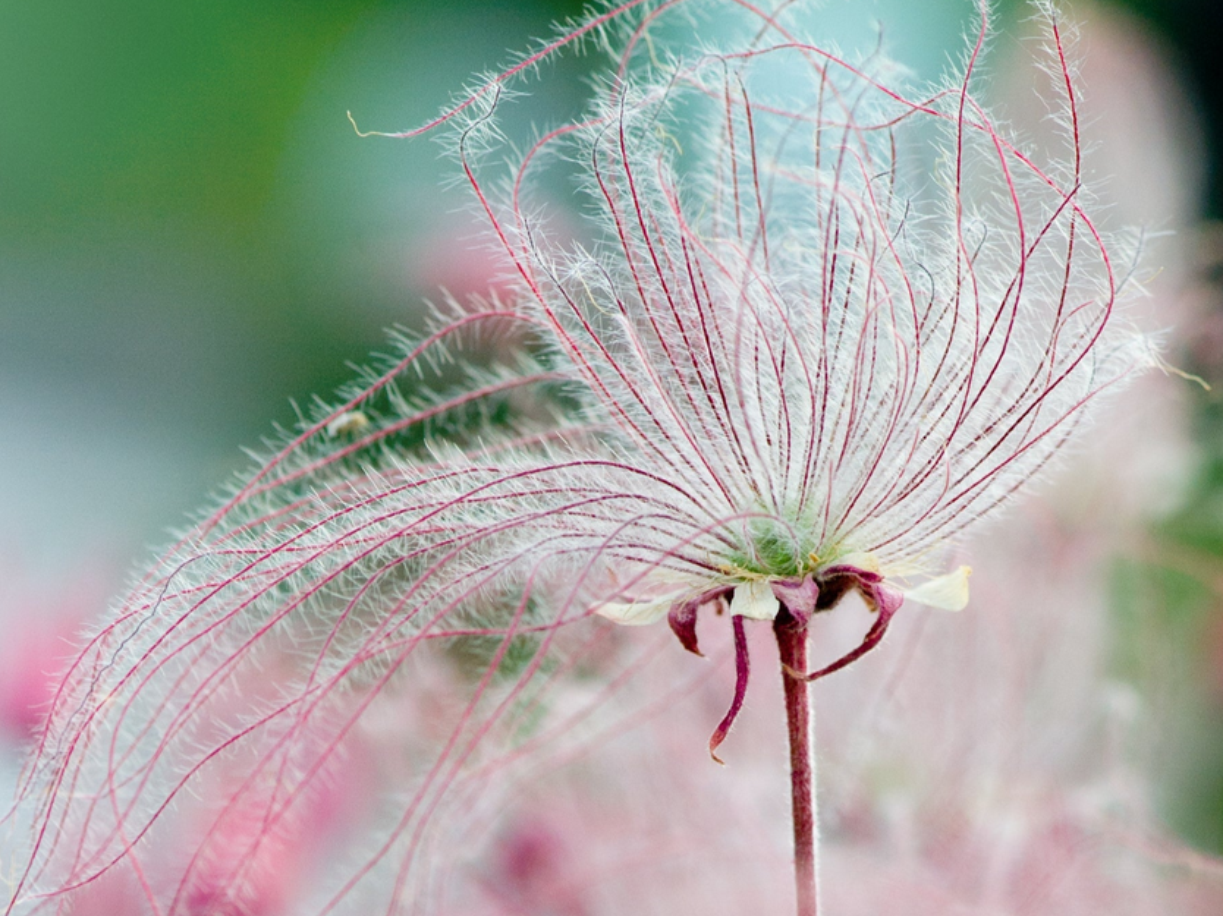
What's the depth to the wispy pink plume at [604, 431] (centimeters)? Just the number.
18.7
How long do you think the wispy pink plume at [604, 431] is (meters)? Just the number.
0.085
